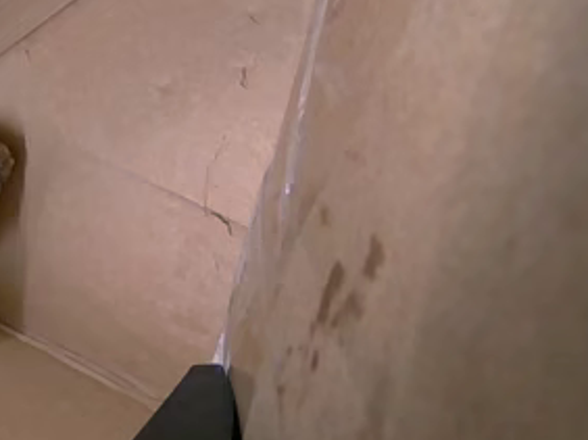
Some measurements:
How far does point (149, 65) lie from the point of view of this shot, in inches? Around 9.4 inches.
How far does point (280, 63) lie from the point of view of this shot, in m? Around 0.230 meters.
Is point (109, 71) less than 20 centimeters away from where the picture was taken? No.
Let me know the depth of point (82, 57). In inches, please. Around 9.5 inches.
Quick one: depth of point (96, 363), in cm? Around 27.4 centimeters.
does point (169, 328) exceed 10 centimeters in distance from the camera Yes.
